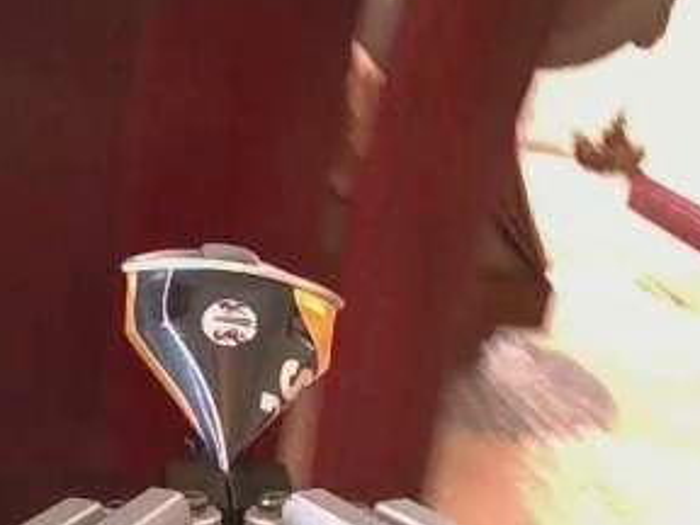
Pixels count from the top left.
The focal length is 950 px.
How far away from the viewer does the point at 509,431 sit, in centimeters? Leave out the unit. 131.9
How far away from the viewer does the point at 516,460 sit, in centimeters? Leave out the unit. 124.2
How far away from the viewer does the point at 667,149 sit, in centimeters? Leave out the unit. 240.6
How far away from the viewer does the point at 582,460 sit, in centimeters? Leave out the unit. 127.6
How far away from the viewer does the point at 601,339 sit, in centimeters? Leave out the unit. 169.8
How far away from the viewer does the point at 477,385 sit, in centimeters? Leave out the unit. 143.3
